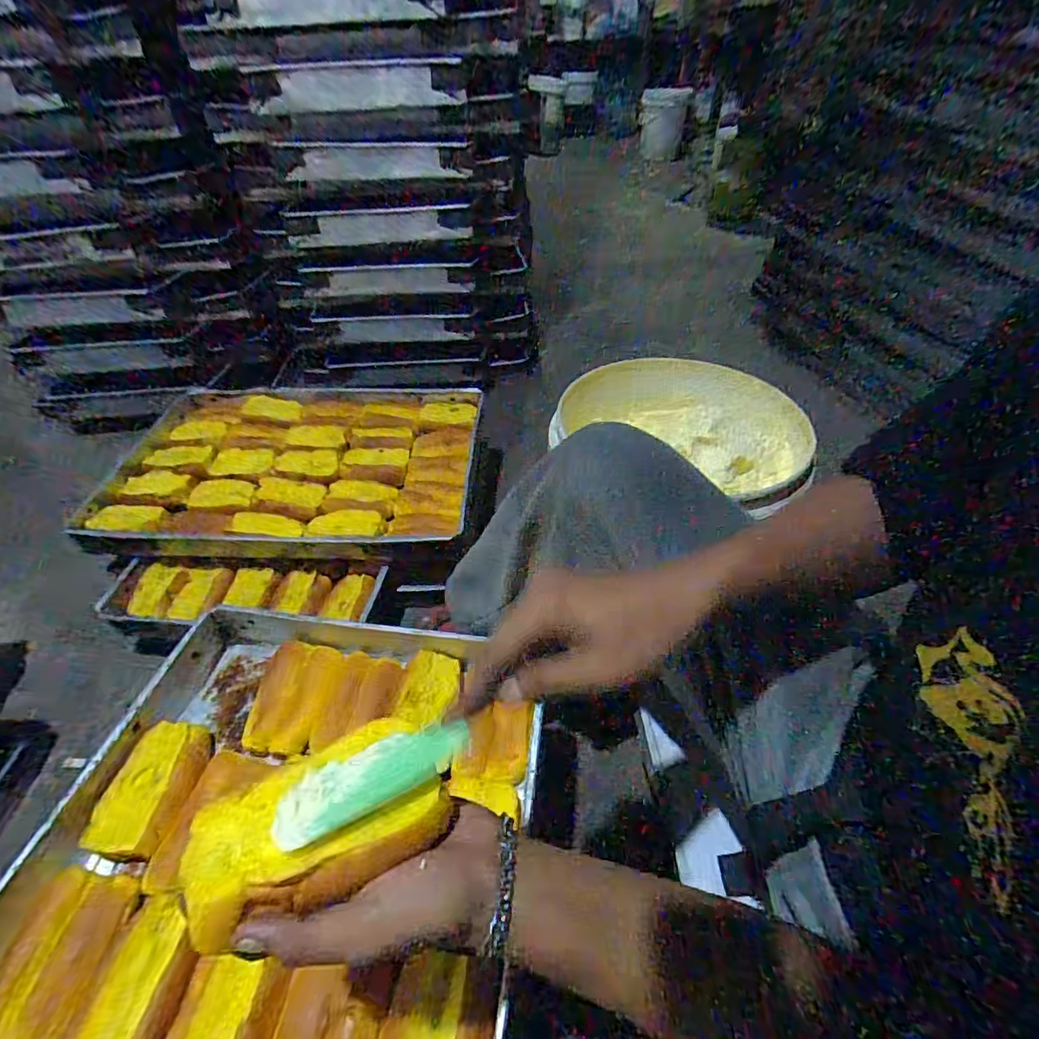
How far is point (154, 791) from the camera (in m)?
0.48
